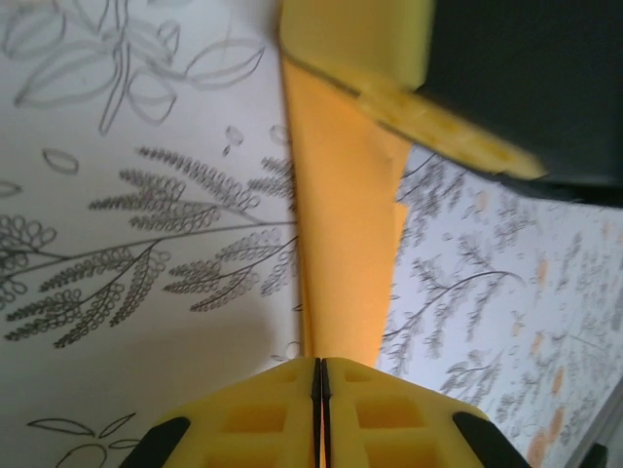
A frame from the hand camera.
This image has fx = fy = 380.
(1) Tell me the distance between the camera and the spot at (495, 273). Give it in inches.
Solution: 7.3 inches
(2) How far do you reckon the spot at (493, 159) is from the spot at (600, 306)? Give it in inches.
Solution: 13.2 inches
(3) camera to the spot at (420, 226) distance pls
Give it in inches.
Solution: 5.4 inches
(4) So how far away from us is the spot at (600, 306) in this picture? Give it in inches.
Solution: 13.0 inches
